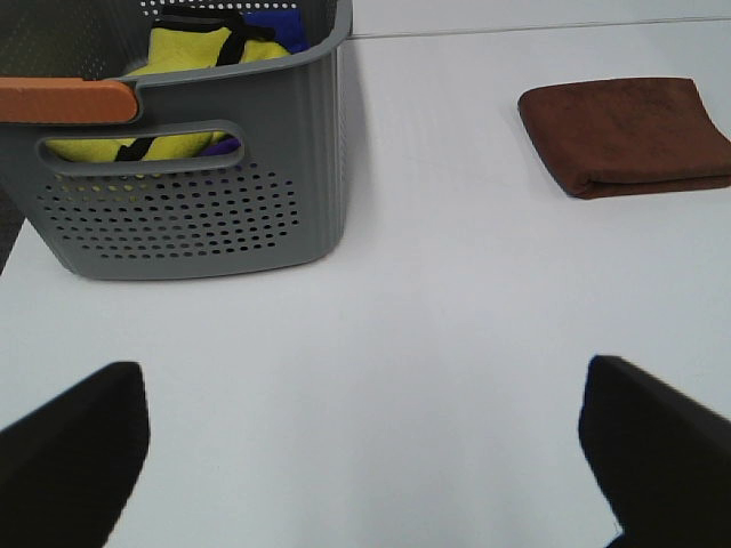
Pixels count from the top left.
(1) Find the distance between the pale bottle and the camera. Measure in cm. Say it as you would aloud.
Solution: No pale bottle visible
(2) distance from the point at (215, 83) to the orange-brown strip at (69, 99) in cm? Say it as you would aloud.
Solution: Seven centimetres
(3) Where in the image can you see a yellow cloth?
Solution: (195, 58)
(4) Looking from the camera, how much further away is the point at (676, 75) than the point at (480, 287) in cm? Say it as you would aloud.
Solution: Sixteen centimetres
